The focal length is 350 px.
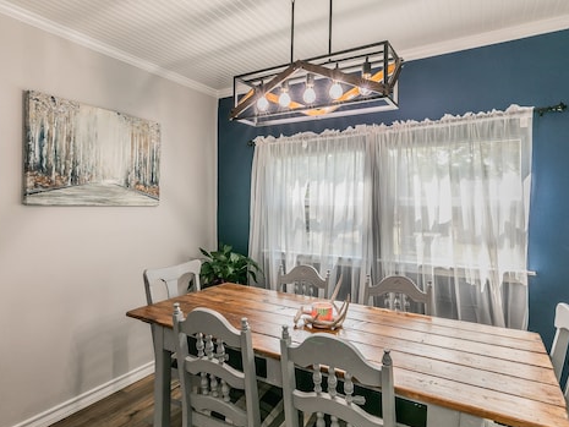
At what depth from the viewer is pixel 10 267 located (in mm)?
2211

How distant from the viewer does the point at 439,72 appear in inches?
105

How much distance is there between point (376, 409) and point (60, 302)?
220cm

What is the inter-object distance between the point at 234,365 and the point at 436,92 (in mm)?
2405

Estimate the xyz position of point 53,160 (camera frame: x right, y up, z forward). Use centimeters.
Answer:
(-158, 36, 237)

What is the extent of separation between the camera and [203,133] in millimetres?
3651

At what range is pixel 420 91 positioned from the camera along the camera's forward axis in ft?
8.93

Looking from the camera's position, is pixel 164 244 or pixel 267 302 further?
pixel 164 244

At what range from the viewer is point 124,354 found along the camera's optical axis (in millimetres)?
2937

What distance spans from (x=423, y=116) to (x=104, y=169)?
8.29 ft

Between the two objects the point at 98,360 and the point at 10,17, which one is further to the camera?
the point at 98,360

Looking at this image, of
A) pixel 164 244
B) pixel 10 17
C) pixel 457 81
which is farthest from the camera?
pixel 164 244

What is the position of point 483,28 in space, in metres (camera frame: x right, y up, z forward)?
(1.40, 1.30, 2.40)

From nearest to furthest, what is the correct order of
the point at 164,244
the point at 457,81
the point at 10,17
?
the point at 10,17 < the point at 457,81 < the point at 164,244

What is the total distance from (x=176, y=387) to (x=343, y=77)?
8.84 ft

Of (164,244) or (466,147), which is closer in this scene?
(466,147)

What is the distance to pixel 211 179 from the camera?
3770 mm

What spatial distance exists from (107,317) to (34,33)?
6.88 feet

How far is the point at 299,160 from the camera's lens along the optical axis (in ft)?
10.7

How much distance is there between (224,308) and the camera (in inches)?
87.1

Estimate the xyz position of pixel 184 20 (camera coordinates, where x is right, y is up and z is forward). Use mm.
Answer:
(-678, 1309, 2309)

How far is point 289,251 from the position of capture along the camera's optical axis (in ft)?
10.8

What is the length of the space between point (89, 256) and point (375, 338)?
7.05 ft
